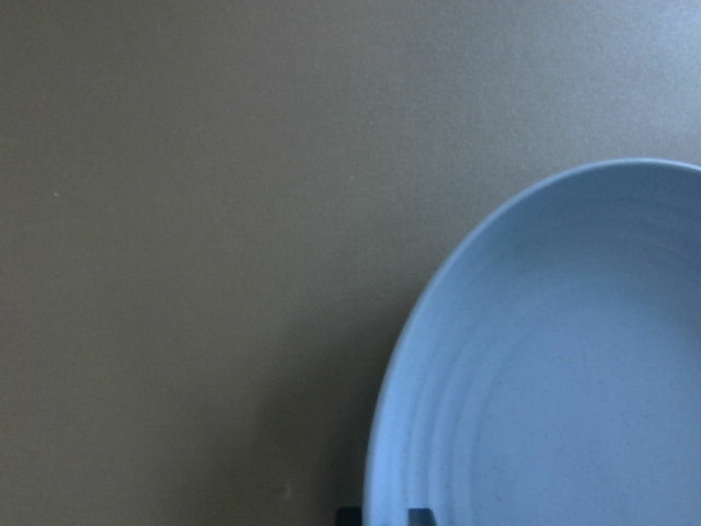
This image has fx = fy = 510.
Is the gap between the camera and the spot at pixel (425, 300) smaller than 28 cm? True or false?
true
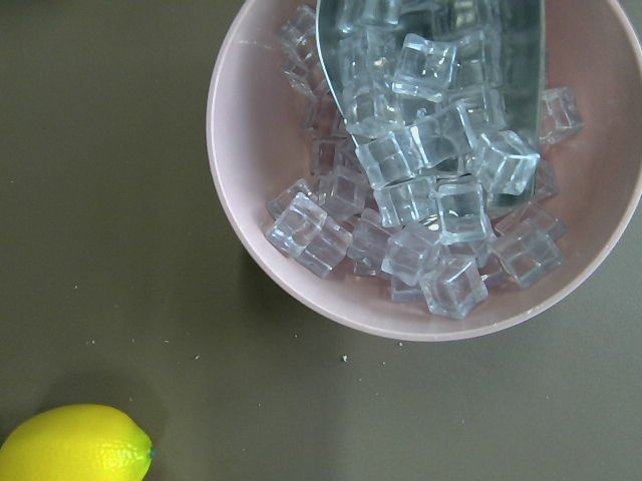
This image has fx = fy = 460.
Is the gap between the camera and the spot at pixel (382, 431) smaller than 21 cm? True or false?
false
